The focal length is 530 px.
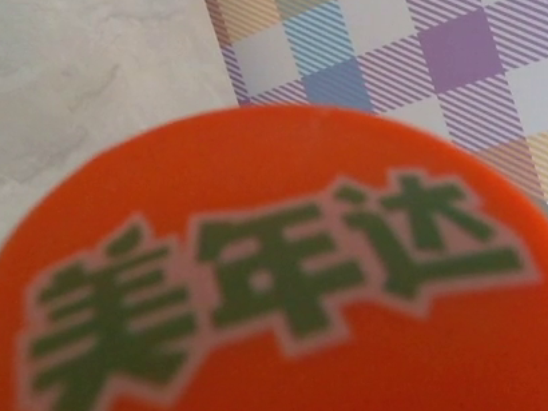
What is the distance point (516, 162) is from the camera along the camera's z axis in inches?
26.88

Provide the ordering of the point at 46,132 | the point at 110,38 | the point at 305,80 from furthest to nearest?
the point at 305,80 → the point at 110,38 → the point at 46,132

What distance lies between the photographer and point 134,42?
545 millimetres

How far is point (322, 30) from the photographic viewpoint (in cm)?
74.0

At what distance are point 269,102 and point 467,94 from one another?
28.3 centimetres

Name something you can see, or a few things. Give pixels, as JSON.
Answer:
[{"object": "orange cap", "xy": [288, 298]}]

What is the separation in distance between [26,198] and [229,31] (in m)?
0.50

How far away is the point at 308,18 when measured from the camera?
0.74 meters

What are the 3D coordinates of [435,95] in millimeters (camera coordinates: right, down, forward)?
(218, -150, 703)

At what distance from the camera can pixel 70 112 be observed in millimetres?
439

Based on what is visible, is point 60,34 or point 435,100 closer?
point 60,34

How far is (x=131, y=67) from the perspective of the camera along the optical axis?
0.53 metres

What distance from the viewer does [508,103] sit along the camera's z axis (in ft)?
2.20

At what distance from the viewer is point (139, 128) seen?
519 millimetres

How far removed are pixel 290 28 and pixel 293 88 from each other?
0.289 feet

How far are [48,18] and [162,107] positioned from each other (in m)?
0.15

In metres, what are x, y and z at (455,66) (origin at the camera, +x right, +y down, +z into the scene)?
(0.240, -0.186, 0.685)

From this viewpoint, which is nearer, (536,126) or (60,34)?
(60,34)
